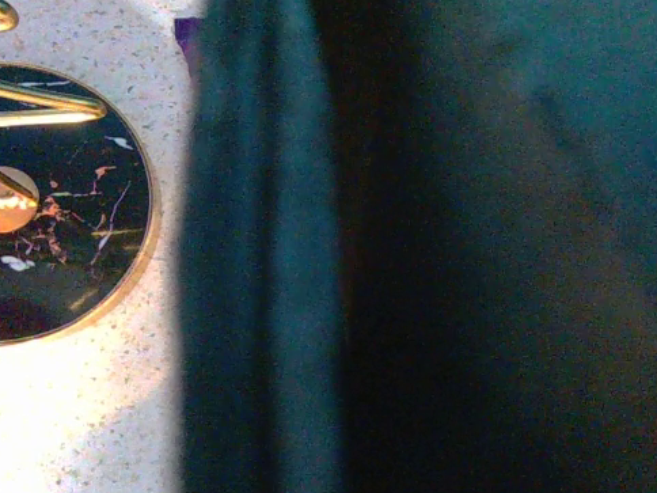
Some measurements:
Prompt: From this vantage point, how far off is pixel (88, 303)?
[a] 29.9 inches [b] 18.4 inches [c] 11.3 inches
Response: c

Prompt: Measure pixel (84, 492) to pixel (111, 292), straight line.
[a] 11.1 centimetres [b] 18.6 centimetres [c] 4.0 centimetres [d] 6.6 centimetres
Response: a

